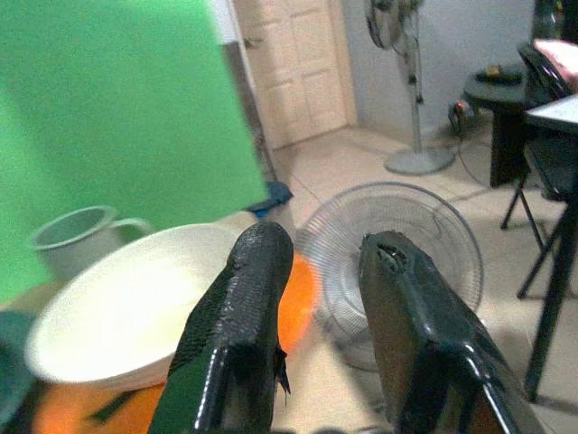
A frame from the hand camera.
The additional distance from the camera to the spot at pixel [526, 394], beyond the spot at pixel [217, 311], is 755 mm.
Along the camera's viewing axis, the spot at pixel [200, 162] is 466 mm out.
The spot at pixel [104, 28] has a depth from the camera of 381 mm.
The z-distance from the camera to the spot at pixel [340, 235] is 864 mm.
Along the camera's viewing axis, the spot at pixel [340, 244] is 861 mm out.
